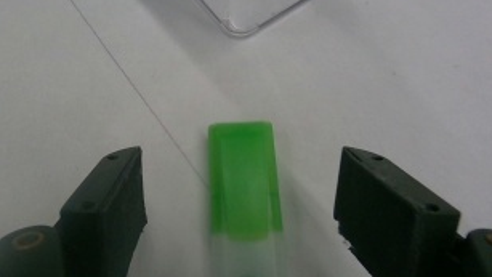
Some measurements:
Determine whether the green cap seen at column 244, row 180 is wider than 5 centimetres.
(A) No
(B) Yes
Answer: (A) No
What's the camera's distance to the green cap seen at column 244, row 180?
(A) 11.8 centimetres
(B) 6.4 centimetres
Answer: (A) 11.8 centimetres
